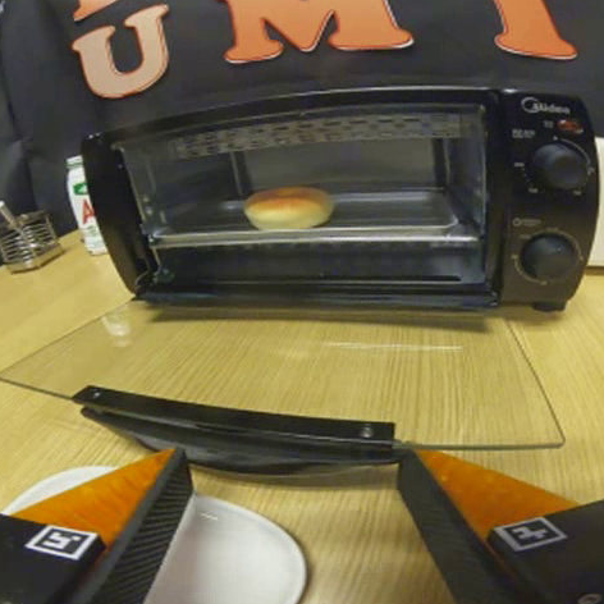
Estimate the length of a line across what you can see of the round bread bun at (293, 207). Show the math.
Real span ≈ 6.8 cm
Edge pixels: (243, 210), (333, 206)
Span in pixels = √((333 - 243)² + (210 - 206)²) = 90 px
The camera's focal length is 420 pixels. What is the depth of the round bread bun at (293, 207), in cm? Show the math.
Distance = focal length × real span / span in pixels = 420 × 6.8 / 90 = 31.7 cm
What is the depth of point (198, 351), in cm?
28.3
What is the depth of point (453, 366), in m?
0.232
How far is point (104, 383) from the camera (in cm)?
25.9
